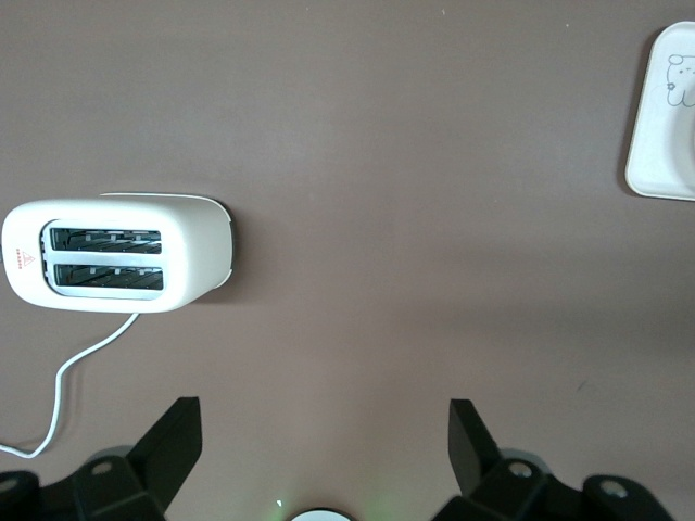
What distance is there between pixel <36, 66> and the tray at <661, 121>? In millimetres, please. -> Measured in 3D, the distance from pixel <36, 66> to the tray at <661, 121> is 868 millimeters.
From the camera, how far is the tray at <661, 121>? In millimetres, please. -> The z-distance from the camera to the tray at <661, 121> is 562 millimeters.
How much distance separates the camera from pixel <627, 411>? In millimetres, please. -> From where the picture was taken, pixel <627, 411> is about 642 millimeters away.
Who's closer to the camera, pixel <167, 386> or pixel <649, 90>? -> Of pixel <167, 386> and pixel <649, 90>, the shallower in depth is pixel <649, 90>.
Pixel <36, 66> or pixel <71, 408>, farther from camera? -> Of pixel <36, 66> and pixel <71, 408>, the one farther from the camera is pixel <71, 408>.
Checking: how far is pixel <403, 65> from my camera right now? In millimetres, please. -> Relative to the camera, pixel <403, 65> sits at a depth of 569 millimeters.
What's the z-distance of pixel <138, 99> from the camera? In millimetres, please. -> The photo places pixel <138, 99> at a depth of 592 millimeters.
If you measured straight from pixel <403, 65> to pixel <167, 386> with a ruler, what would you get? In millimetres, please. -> The distance of pixel <403, 65> from pixel <167, 386> is about 600 millimeters.
